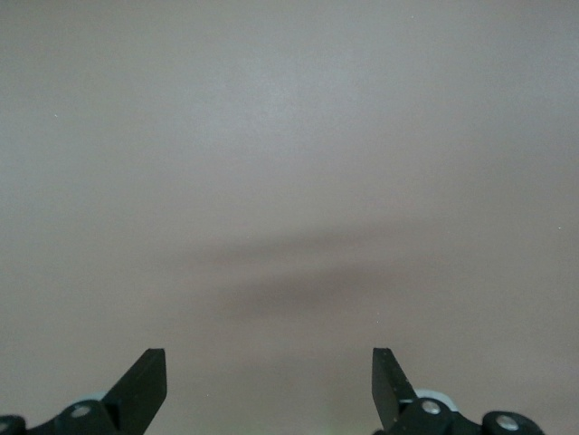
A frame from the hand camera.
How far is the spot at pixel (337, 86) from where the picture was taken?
~54.3 centimetres
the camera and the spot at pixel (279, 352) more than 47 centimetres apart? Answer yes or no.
yes
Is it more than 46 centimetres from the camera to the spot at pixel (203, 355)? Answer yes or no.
yes
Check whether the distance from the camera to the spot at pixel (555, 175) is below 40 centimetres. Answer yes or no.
no
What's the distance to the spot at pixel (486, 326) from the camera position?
~62.0 centimetres
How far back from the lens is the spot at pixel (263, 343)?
~62.1 centimetres
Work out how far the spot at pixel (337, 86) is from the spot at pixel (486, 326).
~48.8 centimetres
